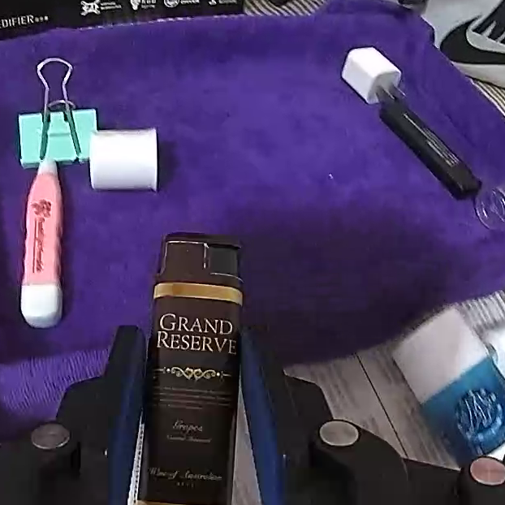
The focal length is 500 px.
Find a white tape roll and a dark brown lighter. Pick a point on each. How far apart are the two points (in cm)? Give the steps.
White tape roll: pixel (124, 159), depth ≈ 23.0 cm
Dark brown lighter: pixel (196, 381), depth ≈ 11.6 cm
Offset in the image plane ≈ 7.3 cm
Depth offset = 23.0 − 11.6 = 11.4 cm
Straight-line distance = √(offset in the image plane² + depth offset²) = √(7.3² + 11.4²) = 13.5 cm
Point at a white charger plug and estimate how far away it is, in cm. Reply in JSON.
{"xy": [370, 72], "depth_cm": 30.4}
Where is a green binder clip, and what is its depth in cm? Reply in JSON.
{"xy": [58, 133], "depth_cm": 25.1}
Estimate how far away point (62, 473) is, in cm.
7.3
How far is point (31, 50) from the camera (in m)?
0.275
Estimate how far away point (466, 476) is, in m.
0.065
